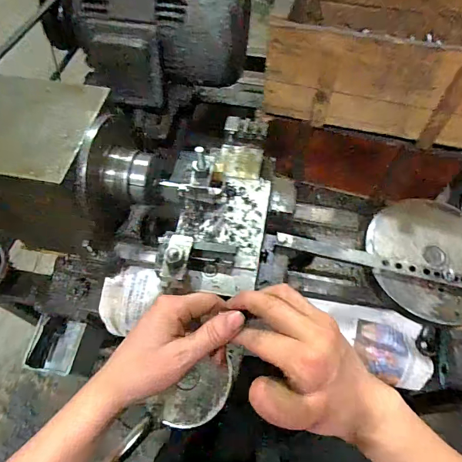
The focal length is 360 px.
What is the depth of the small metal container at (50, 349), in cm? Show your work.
Opposite edges: (64, 317), (44, 373)
Physical span ≈ 10.4 cm
Span in the image = √((64 - 44)² + (373 - 317)²) = 59 px
Distance = focal length · physical span / span in the image = 360 · 10.4 / 59 = 63.5 cm
